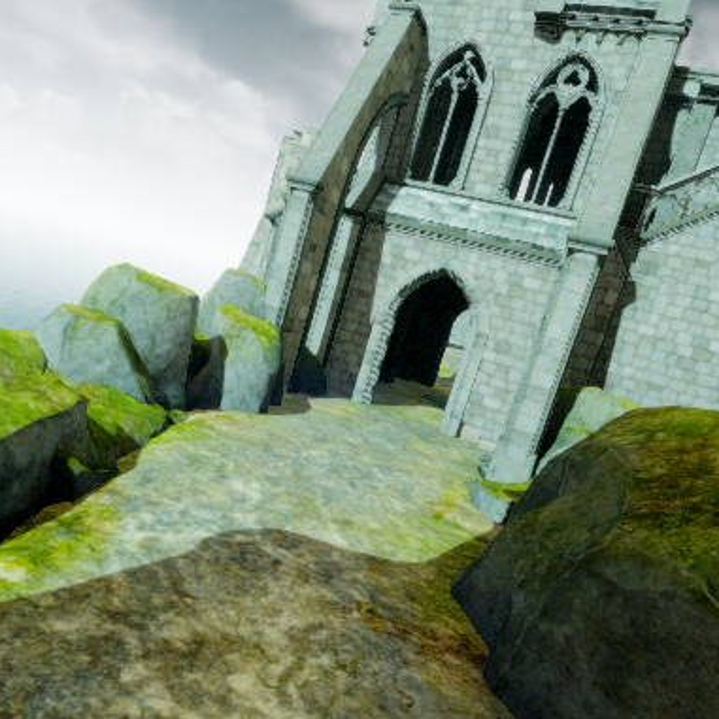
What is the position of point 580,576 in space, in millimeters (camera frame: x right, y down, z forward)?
(2119, 2125, 6008)

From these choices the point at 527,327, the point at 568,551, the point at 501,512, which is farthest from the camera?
the point at 527,327

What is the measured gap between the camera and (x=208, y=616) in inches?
219

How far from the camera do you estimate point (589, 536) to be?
645 cm

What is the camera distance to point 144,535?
22.1 ft

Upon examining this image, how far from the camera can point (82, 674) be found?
4309 mm

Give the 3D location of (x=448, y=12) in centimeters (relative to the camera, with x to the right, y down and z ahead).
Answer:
(262, -1062, 1954)

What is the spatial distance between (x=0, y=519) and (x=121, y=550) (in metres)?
1.53

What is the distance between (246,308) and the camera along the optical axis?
15.8 metres

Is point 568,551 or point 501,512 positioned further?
point 501,512

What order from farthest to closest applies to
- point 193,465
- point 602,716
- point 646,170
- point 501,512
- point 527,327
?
point 646,170 → point 527,327 → point 501,512 → point 193,465 → point 602,716

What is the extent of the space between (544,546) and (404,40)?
1611 centimetres

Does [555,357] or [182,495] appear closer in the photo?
[182,495]

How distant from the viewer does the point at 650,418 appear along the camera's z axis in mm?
8644

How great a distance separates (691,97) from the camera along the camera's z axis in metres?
20.3

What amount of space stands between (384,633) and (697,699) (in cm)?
277

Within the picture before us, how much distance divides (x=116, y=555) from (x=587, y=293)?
1136 centimetres

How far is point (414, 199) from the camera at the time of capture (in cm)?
1942

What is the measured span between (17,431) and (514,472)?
10.7 meters

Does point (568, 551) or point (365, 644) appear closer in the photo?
point (365, 644)

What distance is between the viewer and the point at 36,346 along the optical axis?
8.33 m

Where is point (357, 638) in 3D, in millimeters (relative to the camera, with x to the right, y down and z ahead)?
(-33, 2847, 6017)

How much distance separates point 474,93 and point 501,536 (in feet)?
73.2
